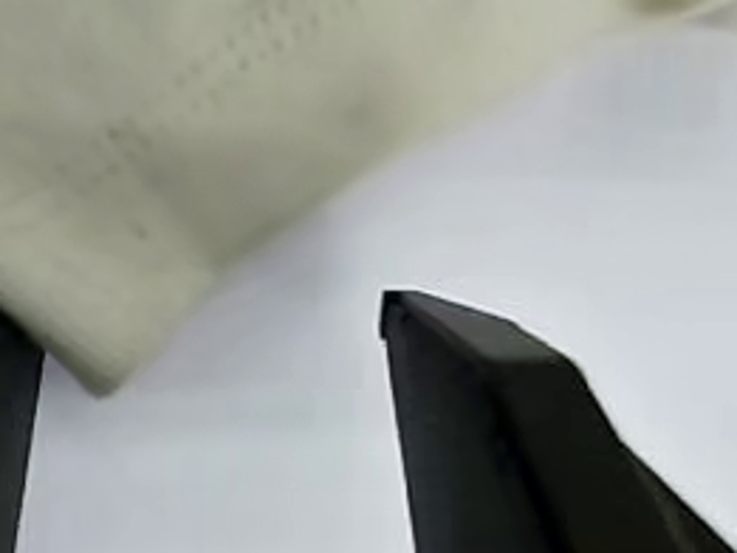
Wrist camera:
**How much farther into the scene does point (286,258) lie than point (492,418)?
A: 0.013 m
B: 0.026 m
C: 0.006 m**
B: 0.026 m

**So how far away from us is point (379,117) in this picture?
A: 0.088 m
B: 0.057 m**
A: 0.088 m

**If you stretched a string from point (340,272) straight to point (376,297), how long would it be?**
0.006 m.

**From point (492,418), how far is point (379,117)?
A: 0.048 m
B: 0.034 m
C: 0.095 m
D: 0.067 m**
B: 0.034 m

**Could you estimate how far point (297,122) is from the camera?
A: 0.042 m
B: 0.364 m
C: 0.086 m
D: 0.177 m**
C: 0.086 m

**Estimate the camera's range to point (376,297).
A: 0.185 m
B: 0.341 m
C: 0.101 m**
C: 0.101 m

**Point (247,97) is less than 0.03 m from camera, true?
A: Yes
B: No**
B: No

